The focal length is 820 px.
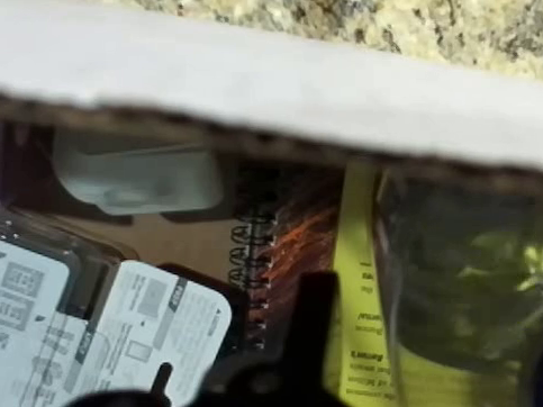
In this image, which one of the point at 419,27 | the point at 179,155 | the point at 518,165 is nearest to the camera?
the point at 518,165

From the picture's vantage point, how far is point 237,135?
0.204 feet

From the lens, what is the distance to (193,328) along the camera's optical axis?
0.32m

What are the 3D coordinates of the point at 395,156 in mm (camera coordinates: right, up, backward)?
(9, 4, -62)

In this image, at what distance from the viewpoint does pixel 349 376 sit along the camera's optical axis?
0.973ft

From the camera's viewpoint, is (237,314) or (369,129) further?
(237,314)

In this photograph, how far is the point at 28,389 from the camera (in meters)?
0.33

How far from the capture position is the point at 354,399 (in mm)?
298

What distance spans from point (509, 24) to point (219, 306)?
0.502 ft

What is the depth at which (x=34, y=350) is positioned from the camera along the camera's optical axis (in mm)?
320

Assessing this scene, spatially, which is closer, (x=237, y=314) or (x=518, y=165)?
(x=518, y=165)

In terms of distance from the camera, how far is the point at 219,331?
0.31 meters

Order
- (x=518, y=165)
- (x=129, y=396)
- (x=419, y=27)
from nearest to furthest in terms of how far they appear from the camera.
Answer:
(x=518, y=165), (x=129, y=396), (x=419, y=27)

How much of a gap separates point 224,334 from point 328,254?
0.161ft

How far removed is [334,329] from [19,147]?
0.17m

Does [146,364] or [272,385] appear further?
[146,364]

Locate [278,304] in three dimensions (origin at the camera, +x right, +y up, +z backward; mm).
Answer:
(3, -39, -322)

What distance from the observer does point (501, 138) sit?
0.237ft

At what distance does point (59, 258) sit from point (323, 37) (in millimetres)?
125

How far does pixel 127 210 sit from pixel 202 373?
74 mm

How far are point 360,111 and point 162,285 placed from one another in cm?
24.5

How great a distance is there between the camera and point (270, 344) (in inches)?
12.81

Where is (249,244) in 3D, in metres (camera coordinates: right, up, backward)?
(-0.008, -0.016, -0.321)
